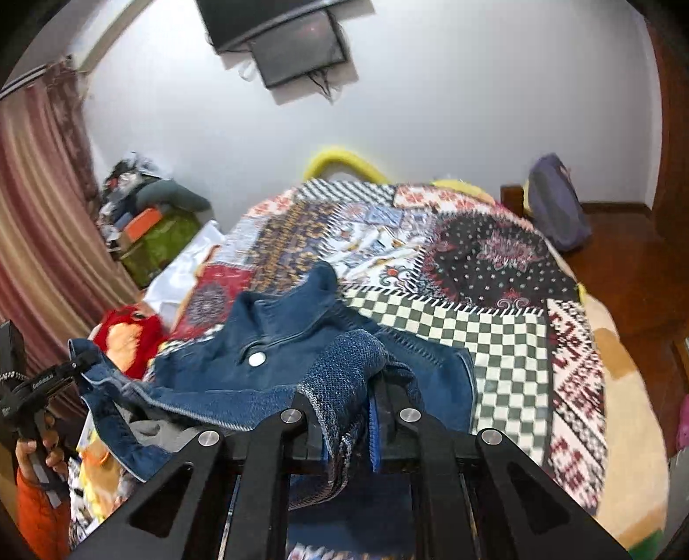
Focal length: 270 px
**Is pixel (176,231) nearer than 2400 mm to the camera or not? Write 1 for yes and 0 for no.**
1

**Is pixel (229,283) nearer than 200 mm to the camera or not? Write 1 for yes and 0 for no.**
0

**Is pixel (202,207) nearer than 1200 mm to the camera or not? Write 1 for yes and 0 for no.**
0

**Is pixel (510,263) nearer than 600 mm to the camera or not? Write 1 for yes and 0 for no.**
1

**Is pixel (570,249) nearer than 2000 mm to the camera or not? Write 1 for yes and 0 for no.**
1

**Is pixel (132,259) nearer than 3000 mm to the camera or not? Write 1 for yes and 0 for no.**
1

